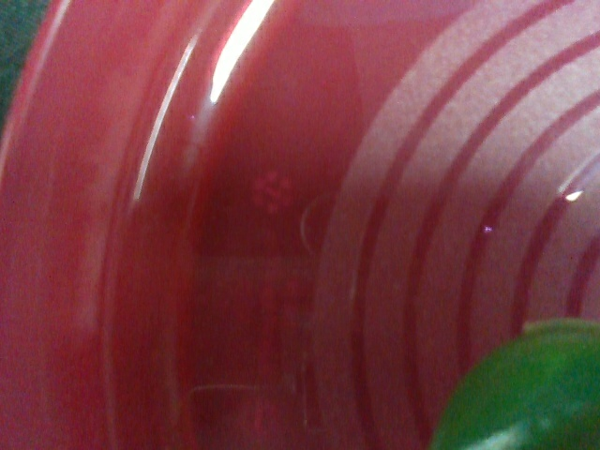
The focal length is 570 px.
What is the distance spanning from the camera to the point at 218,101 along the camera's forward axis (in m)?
0.077

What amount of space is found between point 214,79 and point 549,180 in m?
0.047

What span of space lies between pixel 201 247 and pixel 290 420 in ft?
0.086

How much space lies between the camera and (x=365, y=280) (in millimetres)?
77

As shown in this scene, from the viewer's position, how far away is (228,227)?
0.256 ft

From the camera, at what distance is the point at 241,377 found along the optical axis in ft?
0.255

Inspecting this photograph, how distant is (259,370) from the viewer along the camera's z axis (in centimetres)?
7.8

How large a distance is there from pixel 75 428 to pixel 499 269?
2.24 inches

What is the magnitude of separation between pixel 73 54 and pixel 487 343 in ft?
0.205

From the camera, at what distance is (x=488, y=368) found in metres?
0.076

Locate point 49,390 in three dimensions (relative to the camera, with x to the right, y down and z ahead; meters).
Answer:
(-0.029, 0.019, 0.066)

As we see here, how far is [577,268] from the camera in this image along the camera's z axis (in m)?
0.077

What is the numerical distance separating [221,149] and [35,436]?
41 mm

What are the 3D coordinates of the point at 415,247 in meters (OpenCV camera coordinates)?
(0.016, 0.003, 0.077)

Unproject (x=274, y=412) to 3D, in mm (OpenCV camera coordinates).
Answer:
(-4, 25, 78)

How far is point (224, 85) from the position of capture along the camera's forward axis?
7.8 centimetres

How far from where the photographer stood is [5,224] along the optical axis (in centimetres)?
6.0
